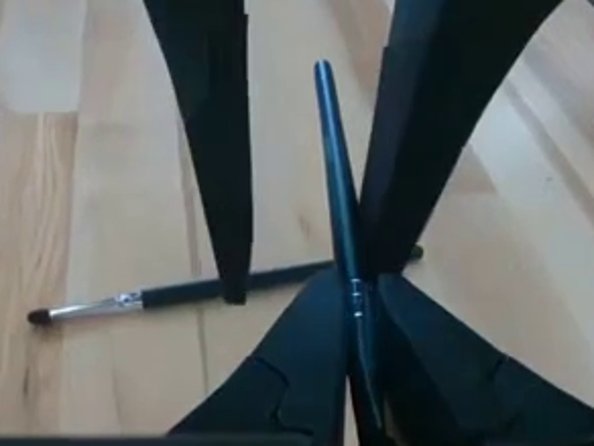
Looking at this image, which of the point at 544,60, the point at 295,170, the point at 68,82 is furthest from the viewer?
the point at 544,60

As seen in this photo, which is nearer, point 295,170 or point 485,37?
point 485,37

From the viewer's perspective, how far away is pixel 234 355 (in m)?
0.221

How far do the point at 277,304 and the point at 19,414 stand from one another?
89 mm

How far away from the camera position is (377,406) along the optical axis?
0.297 ft

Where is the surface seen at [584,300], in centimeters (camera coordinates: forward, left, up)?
(24.9, -10.9, -2.9)

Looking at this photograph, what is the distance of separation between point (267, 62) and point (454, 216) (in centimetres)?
13.5

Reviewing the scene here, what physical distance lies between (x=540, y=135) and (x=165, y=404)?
219mm

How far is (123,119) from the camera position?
0.301 meters

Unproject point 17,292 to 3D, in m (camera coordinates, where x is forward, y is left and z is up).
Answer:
(0.231, 0.097, -0.024)

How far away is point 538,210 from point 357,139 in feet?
0.281

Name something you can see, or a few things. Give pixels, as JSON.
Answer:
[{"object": "slim dark makeup brush", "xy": [334, 186]}]

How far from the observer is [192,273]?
24.3 cm

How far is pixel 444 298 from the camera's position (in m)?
0.245

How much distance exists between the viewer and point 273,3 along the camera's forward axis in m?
0.390

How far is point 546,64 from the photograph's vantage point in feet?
1.207

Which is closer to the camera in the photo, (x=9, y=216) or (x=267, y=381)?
(x=267, y=381)

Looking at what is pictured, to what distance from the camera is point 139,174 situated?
10.90 inches
